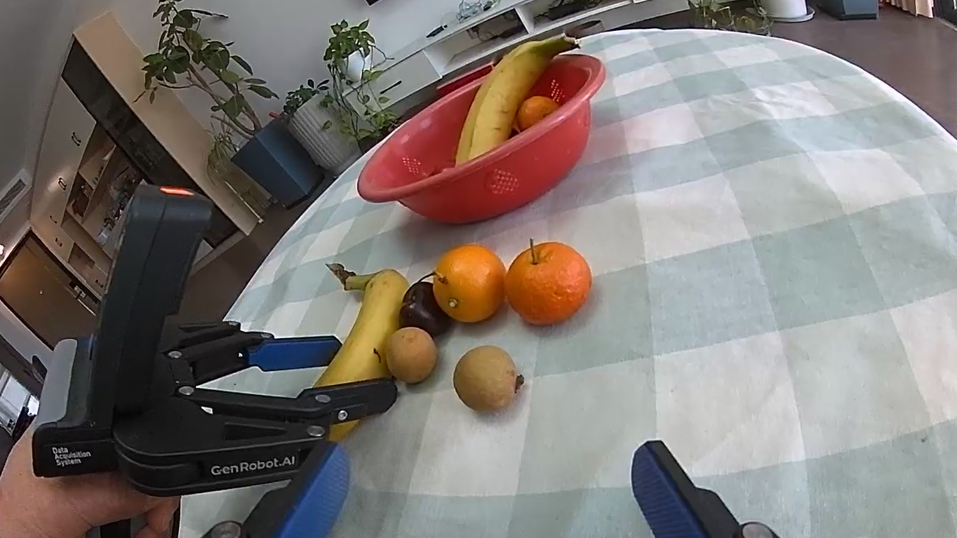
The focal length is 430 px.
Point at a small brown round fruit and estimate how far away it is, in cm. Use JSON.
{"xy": [487, 381], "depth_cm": 17.5}
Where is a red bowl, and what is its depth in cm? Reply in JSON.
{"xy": [410, 169], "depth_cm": 33.9}
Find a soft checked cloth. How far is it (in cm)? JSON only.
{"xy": [807, 308], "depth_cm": 13.7}
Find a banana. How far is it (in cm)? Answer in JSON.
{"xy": [507, 87], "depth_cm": 29.2}
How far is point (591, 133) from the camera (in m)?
0.295
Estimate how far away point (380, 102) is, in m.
1.917
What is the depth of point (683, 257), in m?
0.186
